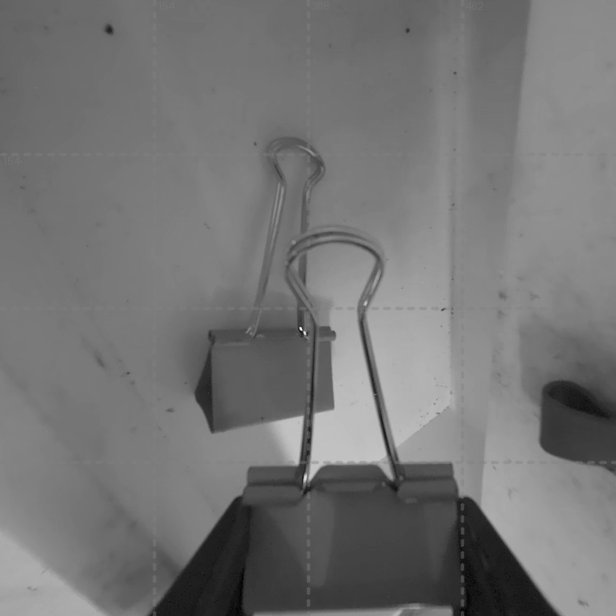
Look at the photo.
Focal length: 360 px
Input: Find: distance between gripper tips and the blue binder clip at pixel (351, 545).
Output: approx. 1.3 cm
